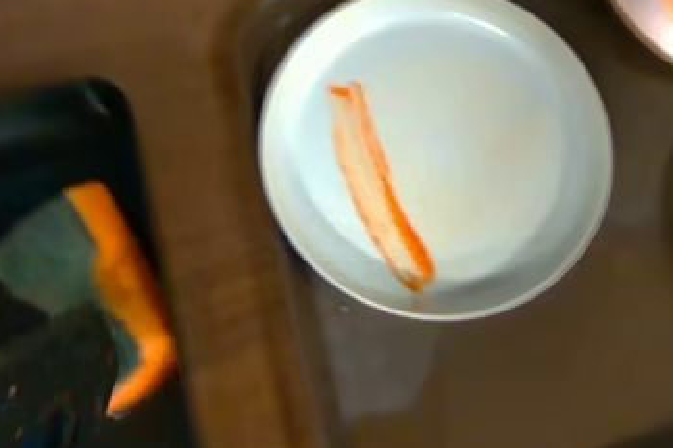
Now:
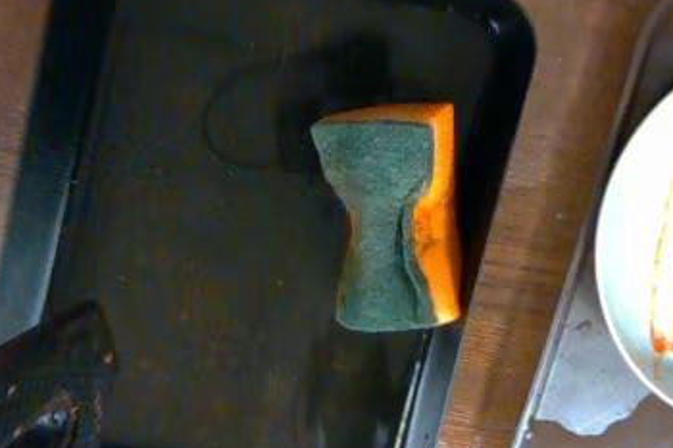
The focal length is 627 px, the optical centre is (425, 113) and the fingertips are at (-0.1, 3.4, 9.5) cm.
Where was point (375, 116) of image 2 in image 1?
[26, 218]
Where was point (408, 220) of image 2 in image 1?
[92, 284]
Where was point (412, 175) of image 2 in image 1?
[78, 247]
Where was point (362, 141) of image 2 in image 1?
[23, 243]
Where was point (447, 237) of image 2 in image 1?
[141, 284]
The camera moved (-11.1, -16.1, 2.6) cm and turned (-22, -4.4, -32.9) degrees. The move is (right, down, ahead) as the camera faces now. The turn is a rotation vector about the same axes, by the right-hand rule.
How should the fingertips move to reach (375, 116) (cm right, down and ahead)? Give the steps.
Same point in image 1: (26, 218)
Lens distortion: small
With the camera's turn undone = (26, 218) rotated by (22, 4.4, 32.9) degrees = (137, -243)
Disparity in y = -243 − 116 = -359 px
Pixels from centre = -243 − 113 = -356 px
Depth = (focal length × move down − pixels from centre × move ahead) / disparity = (627 × (-16.1) − (-356) × 2.6) / (-359) = (-10094.7 − (-925.6)) / (-359) = -9169.1 / (-359) = 25.5 cm
Right of the camera = (x − centre x) × depth / focal length = (375 − 425) × 25.5 / 627 = -2.0 cm
Down from the camera = (y − centre y) × depth / focal length = (116 − 113) × 25.5 / 627 = 0.1 cm
From the fingertips = (right, down, depth) − fingertips = (-2.0, 0.1, 25.5) − (-0.1, 3.4, 9.5) = (-1.9, -3.3, 16.0) cm
Is that point where the fingertips would close? no
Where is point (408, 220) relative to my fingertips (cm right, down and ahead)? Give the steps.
Same point in image 1: (92, 284)
Lens distortion: small
With the camera's turn undone = (92, 284) rotated by (22, 4.4, 32.9) degrees = (171, -142)
Disparity in y = -142 − 220 = -362 px
Pixels from centre = -142 − 113 = -255 px
Depth = (focal length × move down − pixels from centre × move ahead) / disparity = (627 × (-16.1) − (-255) × 2.6) / (-362) = (-10094.7 − (-663)) / (-362) = -9431.7 / (-362) = 26.1 cm
Right of the camera = (x − centre x) × depth / focal length = (408 − 425) × 26.1 / 627 = -0.7 cm
Down from the camera = (y − centre y) × depth / focal length = (220 − 113) × 26.1 / 627 = 4.5 cm
From the fingertips = (right, down, depth) − fingertips = (-0.7, 4.5, 26.1) − (-0.1, 3.4, 9.5) = (-0.6, 1.1, 16.6) cm
Is that point where the fingertips would close? no
